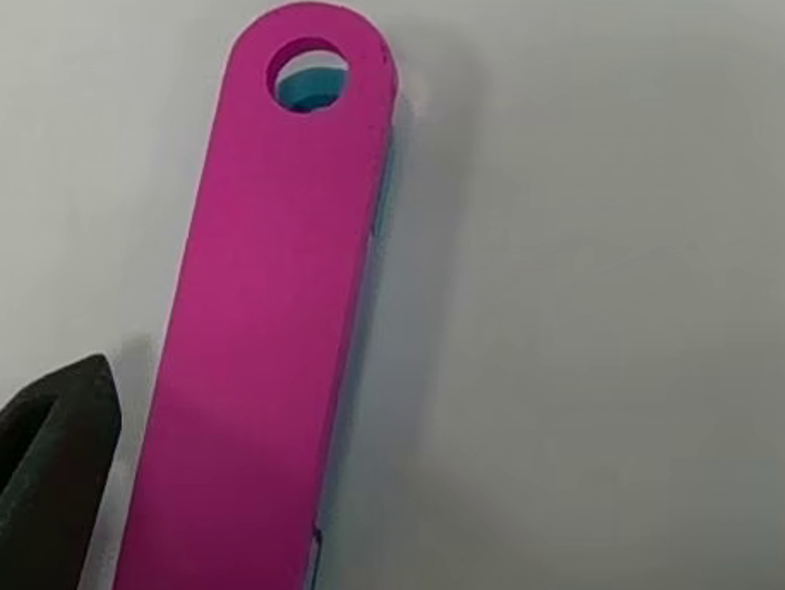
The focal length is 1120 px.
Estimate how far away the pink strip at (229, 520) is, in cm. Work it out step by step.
Real size ≈ 2.0 cm
Endpoints: (132, 500), (310, 538)
Apparent size = √((310 - 132)² + (538 - 500)²) = 182 px
Depth = focal length × real size / apparent size = 1120 × 2.0 / 182 = 12.3 cm
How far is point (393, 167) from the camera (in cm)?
14.2
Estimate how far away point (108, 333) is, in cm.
14.0
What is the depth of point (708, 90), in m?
0.14
